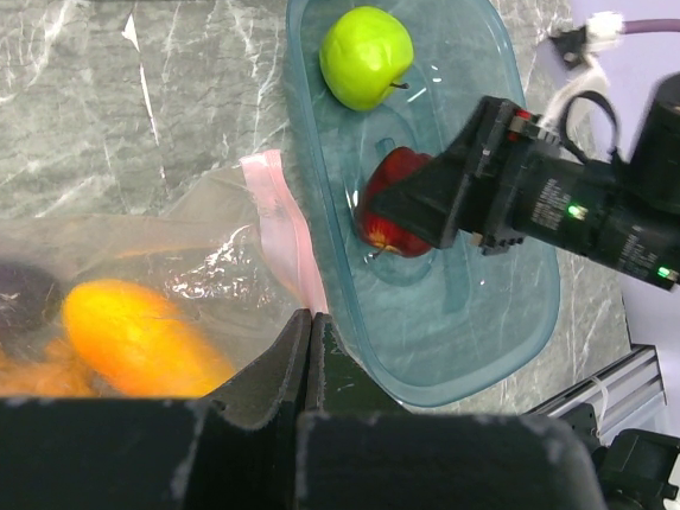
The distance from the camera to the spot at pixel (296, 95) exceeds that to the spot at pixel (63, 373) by 14.8 centimetres.
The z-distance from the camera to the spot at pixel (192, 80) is 36.6 centimetres.
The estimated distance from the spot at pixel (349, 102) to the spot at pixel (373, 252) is 13.6 centimetres.
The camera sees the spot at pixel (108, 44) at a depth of 33.5 centimetres.
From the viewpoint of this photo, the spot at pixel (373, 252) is 44.1 centimetres away.
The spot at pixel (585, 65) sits 29.7 centimetres from the camera.
